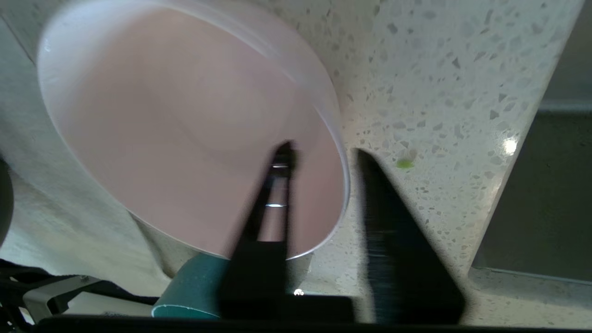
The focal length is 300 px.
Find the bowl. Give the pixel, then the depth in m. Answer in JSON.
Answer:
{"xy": [185, 125], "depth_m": 0.167}

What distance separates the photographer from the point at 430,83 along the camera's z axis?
0.440 ft

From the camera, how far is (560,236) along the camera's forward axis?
212 mm

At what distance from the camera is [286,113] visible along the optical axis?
0.497 feet

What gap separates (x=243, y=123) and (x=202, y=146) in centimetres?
3.1

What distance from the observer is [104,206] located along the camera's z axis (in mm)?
247

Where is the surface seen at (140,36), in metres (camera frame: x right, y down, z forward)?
(-0.070, -0.058, 0.131)

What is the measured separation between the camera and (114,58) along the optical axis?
13.3cm

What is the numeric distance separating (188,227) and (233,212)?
26 millimetres

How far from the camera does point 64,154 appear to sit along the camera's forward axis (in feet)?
0.70

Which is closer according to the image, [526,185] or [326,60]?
[326,60]

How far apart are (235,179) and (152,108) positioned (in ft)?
0.19

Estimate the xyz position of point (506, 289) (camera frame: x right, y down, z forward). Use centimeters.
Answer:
(14.4, 8.5, 20.3)

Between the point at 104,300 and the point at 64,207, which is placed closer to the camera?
the point at 64,207

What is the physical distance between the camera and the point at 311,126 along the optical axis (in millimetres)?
148

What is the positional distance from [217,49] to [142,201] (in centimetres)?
8.7

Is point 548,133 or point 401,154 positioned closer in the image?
point 401,154

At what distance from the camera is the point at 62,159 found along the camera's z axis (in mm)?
217
